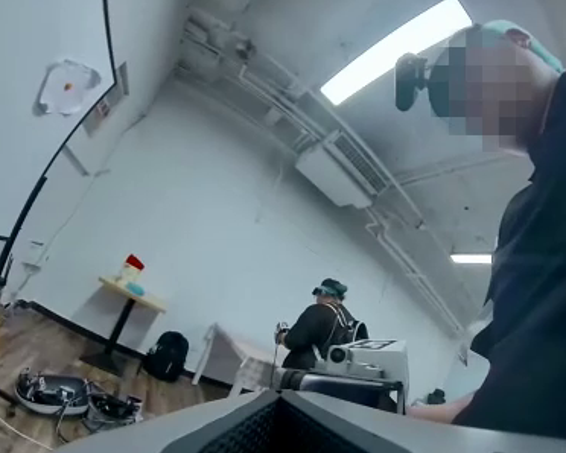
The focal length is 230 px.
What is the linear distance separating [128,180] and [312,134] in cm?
220.5

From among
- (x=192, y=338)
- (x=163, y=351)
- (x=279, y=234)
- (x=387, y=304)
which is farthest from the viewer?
(x=387, y=304)

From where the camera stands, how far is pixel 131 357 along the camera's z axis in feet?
6.15

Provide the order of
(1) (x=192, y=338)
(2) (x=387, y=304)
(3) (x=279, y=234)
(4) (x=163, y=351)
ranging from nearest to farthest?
(4) (x=163, y=351), (1) (x=192, y=338), (3) (x=279, y=234), (2) (x=387, y=304)

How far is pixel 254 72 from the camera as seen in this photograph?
2407mm

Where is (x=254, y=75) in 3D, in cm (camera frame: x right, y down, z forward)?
(-29.6, -170.1, 241.7)

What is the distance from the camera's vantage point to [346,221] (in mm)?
3608

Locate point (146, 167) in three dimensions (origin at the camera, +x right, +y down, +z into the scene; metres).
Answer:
(-1.503, -0.705, 2.372)

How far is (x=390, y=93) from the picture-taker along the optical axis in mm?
2225

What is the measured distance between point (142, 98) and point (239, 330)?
292.1 cm

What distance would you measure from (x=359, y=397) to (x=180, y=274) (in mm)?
2547

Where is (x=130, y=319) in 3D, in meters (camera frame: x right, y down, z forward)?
(-1.629, 0.931, 2.000)

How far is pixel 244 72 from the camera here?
2360mm

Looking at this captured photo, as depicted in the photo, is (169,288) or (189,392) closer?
(189,392)

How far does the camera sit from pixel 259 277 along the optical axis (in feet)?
9.19

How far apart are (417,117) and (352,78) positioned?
1.08m

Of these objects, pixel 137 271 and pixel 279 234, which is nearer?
pixel 137 271

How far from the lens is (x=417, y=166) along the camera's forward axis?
9.254 ft

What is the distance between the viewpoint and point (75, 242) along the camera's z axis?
1.87 m

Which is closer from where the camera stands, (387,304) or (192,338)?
(192,338)

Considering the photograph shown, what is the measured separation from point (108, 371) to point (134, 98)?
8.716 ft

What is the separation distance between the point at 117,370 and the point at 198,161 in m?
2.38

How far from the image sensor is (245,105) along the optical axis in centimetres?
295.9
